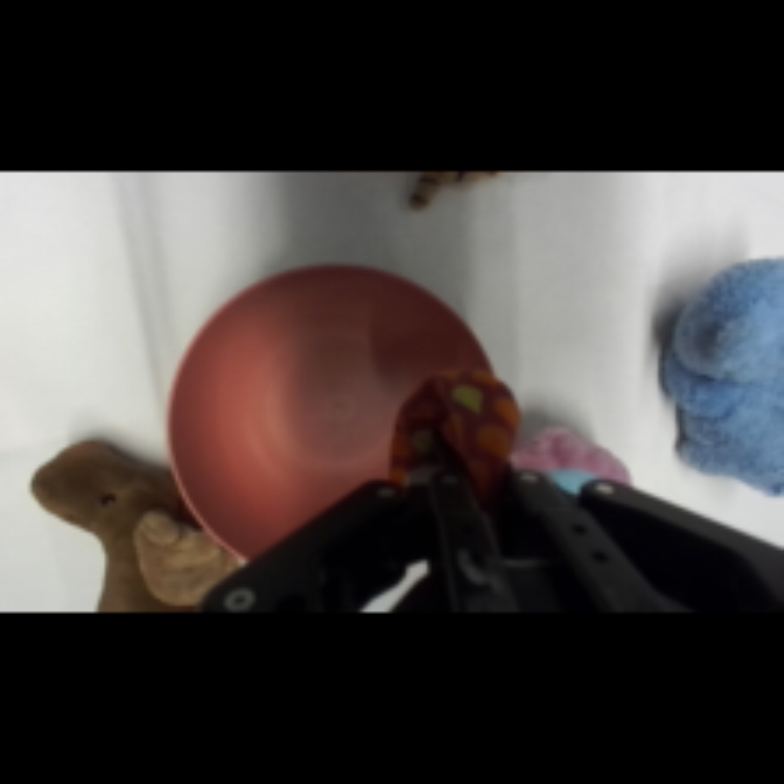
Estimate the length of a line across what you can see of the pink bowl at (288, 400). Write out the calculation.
Physical span ≈ 16.5 cm
Edges: (189, 506), (412, 284)
Apparent span = √((412 - 189)² + (506 - 284)²) = 315 px
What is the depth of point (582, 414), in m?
0.30
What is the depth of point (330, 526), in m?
0.10
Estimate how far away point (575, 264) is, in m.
0.27
